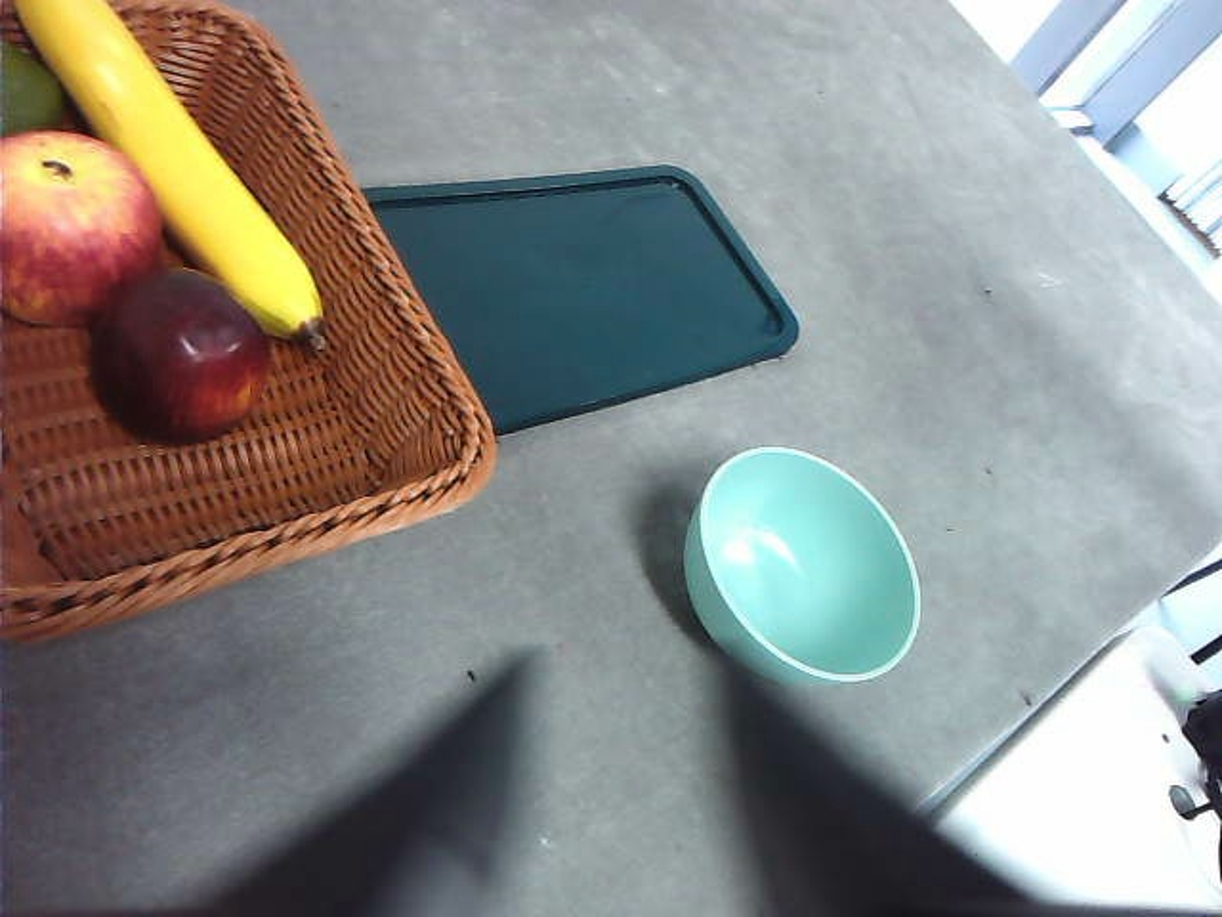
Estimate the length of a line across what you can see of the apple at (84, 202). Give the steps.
Real span ≈ 7.2 cm
Edge pixels: (84, 136), (84, 323)
Span in the image = 323 - 136 = 187 px
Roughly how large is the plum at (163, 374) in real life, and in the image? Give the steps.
Real span ≈ 6.4 cm
Edge pixels: (117, 421), (236, 302)
Span in the image = sqrt((236 - 117)^2 + (421 - 302)^2) = 168 px
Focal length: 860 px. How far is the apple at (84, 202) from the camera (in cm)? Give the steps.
Distance from the camera = focal length * real span / span in the image = 860 * 7.2 / 187 = 33.1 cm
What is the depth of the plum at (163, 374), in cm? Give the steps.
Distance from the camera = focal length * real span / span in the image = 860 * 6.4 / 168 = 32.8 cm
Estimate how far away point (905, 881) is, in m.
0.072
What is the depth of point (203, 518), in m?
0.348
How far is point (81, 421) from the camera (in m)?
0.347
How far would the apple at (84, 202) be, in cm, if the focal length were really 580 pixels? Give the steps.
Distance from the camera = focal length * real span / span in the image = 580 * 7.2 / 187 = 22.3 cm
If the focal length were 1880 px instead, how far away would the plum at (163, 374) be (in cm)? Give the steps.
Distance from the camera = focal length * real span / span in the image = 1880 * 6.4 / 168 = 71.6 cm
